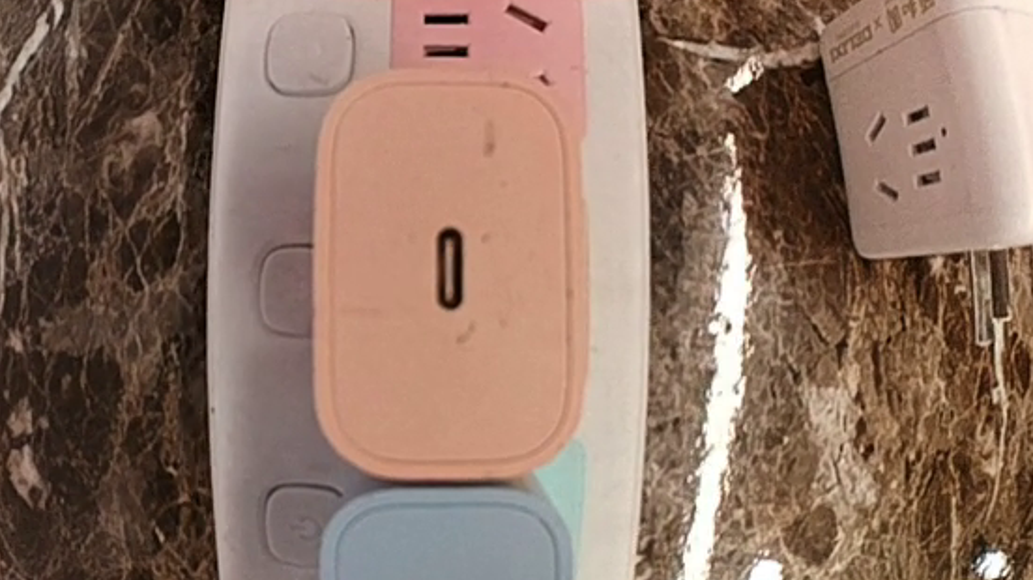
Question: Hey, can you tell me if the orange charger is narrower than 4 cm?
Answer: Yep

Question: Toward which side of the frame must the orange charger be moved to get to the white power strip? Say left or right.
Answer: left

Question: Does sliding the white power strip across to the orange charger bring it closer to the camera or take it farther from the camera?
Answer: closer

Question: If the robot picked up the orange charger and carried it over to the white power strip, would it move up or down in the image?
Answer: down

